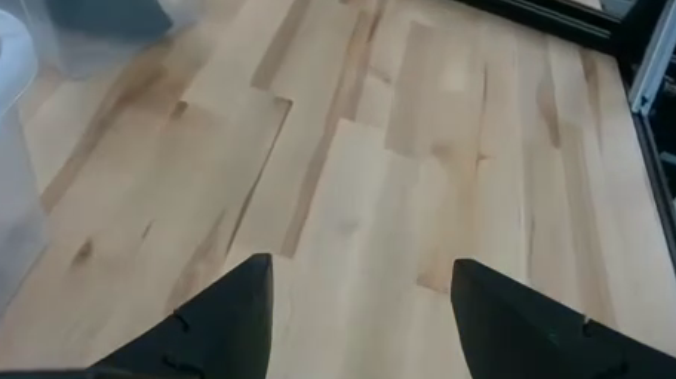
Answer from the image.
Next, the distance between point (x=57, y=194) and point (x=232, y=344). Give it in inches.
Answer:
13.9
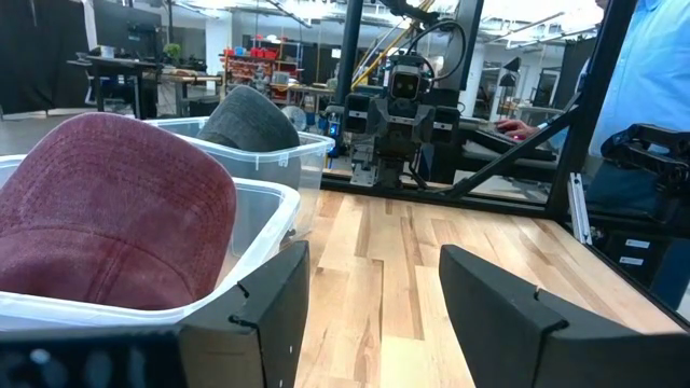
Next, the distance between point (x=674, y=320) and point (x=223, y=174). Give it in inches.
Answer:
21.7
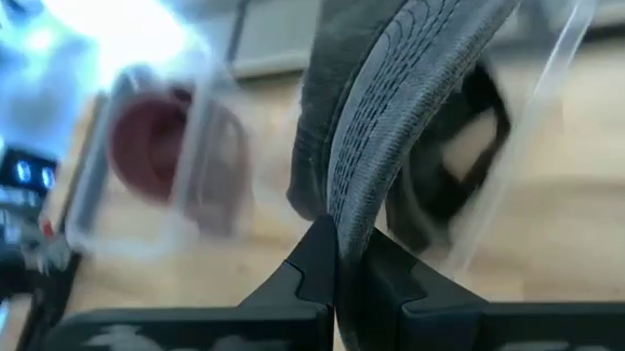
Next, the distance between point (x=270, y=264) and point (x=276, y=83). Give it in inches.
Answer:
10.7
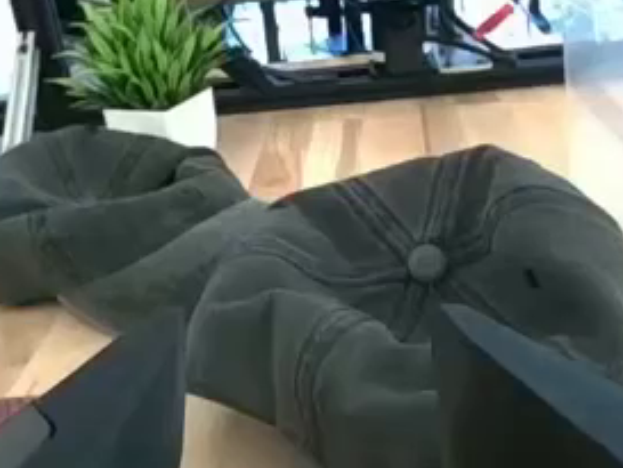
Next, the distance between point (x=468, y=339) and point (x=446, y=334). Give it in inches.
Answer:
0.3
